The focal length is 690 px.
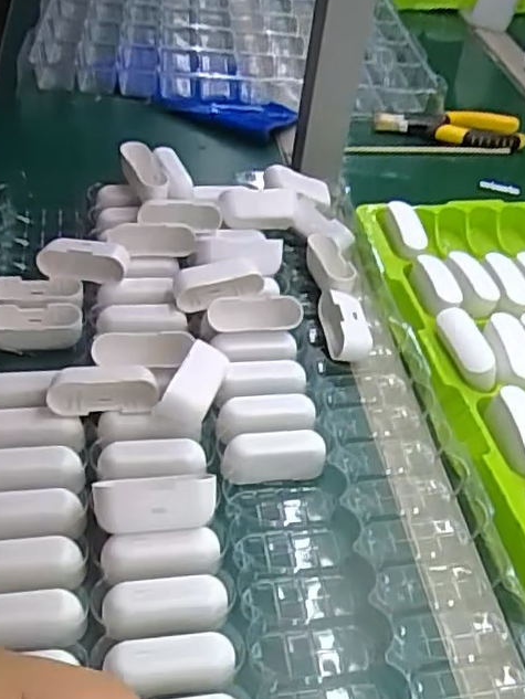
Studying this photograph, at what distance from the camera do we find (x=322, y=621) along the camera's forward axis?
36.6 cm

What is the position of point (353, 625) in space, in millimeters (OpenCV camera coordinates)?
(50, 152, 367)

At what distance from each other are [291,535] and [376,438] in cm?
9.7

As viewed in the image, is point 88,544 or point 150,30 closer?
point 88,544

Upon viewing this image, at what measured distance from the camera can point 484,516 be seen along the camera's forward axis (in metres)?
0.40

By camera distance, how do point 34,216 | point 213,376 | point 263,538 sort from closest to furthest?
1. point 263,538
2. point 213,376
3. point 34,216

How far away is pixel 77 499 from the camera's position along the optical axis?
15.09 inches

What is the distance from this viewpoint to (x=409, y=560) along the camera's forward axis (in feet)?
1.30

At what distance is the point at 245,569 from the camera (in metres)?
0.38

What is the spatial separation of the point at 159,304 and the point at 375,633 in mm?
270

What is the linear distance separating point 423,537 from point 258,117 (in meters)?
0.51

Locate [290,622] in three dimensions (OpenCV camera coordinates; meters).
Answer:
(0.015, 0.148, 0.362)

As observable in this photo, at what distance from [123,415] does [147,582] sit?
0.11 metres

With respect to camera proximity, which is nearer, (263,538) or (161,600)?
(161,600)

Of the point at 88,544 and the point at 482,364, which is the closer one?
the point at 88,544

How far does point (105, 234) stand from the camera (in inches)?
21.54

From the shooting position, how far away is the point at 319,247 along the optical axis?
0.57 m

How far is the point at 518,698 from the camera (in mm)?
342

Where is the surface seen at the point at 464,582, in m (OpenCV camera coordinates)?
(0.117, 0.135, 0.390)

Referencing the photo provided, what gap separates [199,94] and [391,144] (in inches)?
8.51

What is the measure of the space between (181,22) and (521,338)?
624 mm

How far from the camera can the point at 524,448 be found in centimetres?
43.4

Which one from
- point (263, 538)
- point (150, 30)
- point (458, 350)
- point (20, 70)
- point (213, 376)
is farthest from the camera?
point (150, 30)
